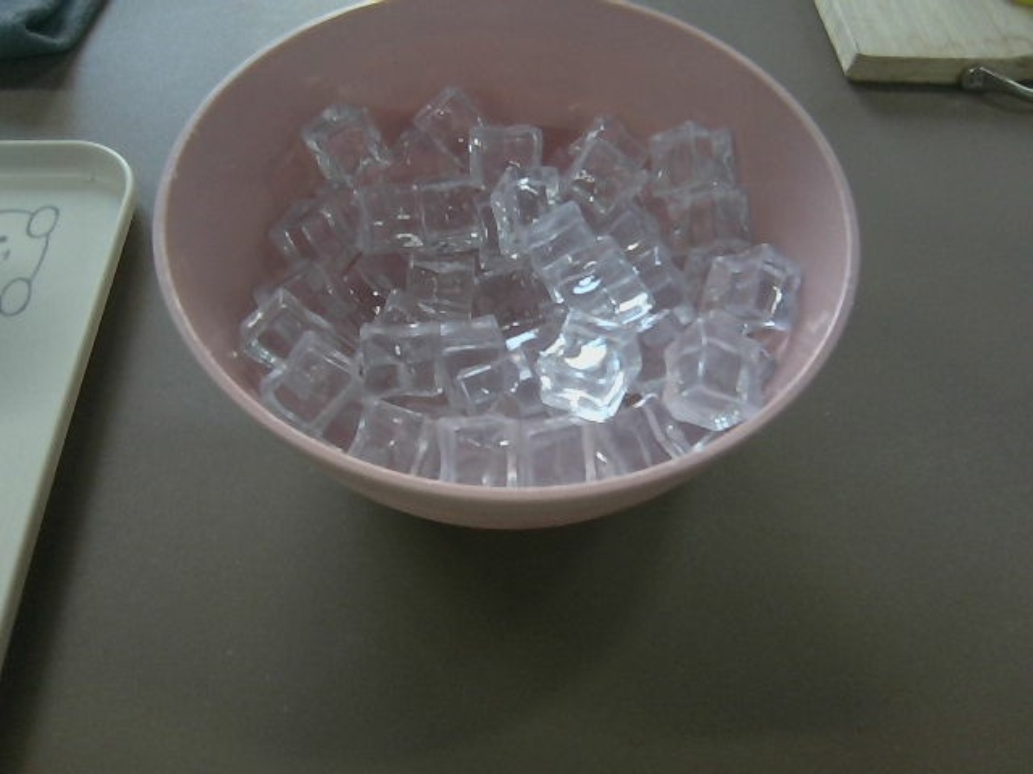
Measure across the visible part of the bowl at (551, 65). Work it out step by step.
Real size ≈ 17.5 cm
Edge pixels: (157, 264), (857, 264)
Size in pixels = 857 − 157 = 700 px
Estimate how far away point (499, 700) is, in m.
0.22
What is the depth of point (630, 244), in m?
0.24
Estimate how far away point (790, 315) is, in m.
0.21
